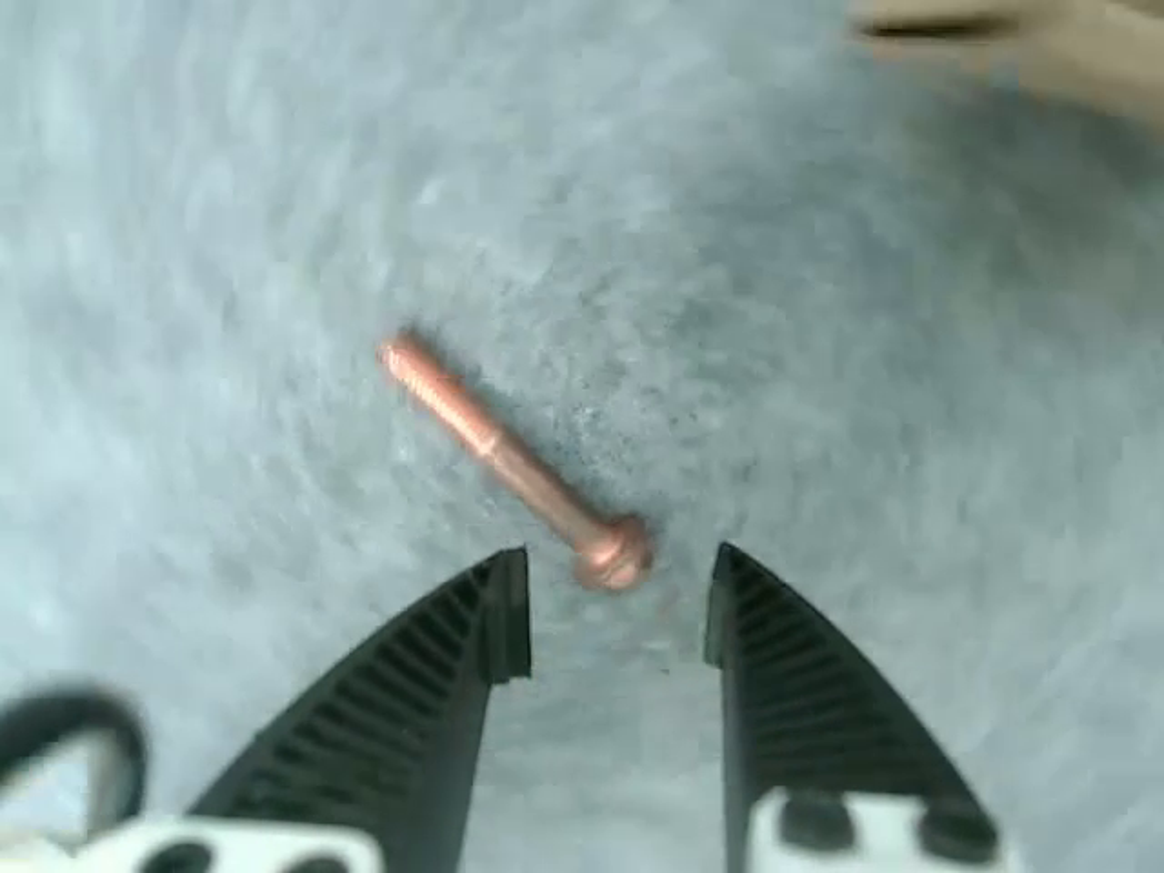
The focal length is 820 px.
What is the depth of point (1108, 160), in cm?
15.7
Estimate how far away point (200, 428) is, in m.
0.183
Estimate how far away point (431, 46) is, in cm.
14.8
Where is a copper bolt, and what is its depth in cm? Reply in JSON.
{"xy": [519, 464], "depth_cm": 18.4}
